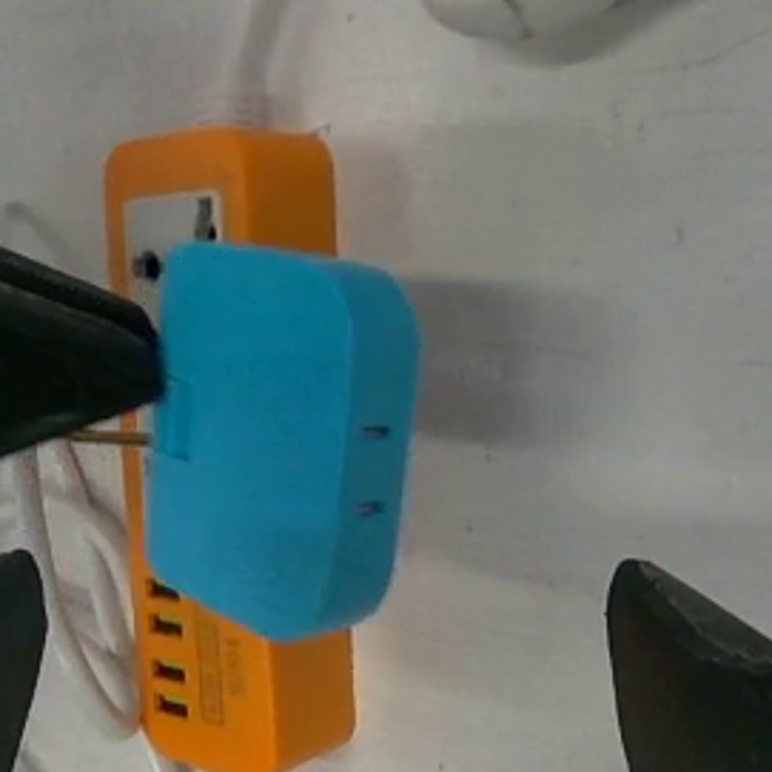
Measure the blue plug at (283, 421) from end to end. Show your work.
True span ≈ 6.3 cm
Edges: (267, 636), (296, 255)
Span in pixels = √((296 − 267)² + (636 − 255)²) = 382 px
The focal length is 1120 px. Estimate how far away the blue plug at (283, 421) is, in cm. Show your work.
Depth = focal length × true span / span in pixels = 1120 × 6.3 / 382 = 18.5 cm
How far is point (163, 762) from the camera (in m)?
0.331
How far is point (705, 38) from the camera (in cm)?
21.4
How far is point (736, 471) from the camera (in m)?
0.222
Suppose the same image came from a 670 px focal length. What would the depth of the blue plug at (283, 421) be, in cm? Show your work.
Depth = focal length × true span / span in pixels = 670 × 6.3 / 382 = 11.0 cm
